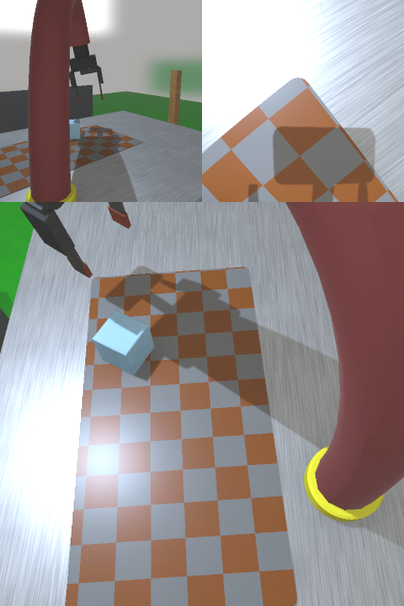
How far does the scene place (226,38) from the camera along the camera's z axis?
203 millimetres

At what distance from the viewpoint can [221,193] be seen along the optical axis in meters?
0.206

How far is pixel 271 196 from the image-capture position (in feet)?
0.693

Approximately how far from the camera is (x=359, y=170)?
21.9 centimetres

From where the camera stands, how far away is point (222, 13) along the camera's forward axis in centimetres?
20.2

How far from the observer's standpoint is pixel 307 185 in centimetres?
21.4
